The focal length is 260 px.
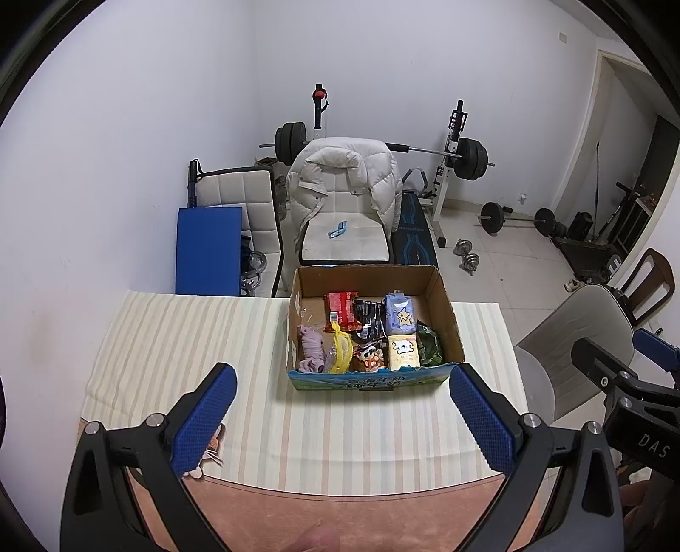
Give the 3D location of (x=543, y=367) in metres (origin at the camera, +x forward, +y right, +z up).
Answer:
(0.784, 0.807, -0.322)

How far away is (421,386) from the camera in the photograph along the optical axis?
0.504 meters

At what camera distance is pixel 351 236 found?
1.249 meters

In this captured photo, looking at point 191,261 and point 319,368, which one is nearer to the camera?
point 319,368

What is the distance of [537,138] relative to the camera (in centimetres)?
149.6

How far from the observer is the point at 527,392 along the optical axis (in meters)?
0.720

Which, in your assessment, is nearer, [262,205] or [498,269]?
[262,205]

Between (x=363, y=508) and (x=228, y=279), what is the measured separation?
890 mm

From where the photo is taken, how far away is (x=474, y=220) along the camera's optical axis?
81.95 inches

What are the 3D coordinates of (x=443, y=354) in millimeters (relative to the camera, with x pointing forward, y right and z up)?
(514, 213, -142)

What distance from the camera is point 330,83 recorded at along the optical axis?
1.415 meters

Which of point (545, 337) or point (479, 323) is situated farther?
point (545, 337)

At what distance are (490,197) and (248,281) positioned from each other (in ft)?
7.156

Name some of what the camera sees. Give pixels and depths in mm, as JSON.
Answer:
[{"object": "red snack pack", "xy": [340, 308], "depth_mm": 580}, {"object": "lilac cloth", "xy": [310, 346], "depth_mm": 509}, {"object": "yellow tissue pack", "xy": [403, 350], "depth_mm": 500}, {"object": "green bag", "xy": [429, 346], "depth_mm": 503}, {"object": "blue mat", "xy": [208, 251], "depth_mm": 937}, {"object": "blue tissue pack", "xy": [399, 312], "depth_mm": 574}]

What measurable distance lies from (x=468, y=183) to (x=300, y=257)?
1701 mm

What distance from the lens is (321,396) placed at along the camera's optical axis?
0.488 m

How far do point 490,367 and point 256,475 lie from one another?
1.820ft

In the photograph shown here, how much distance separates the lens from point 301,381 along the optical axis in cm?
44.5
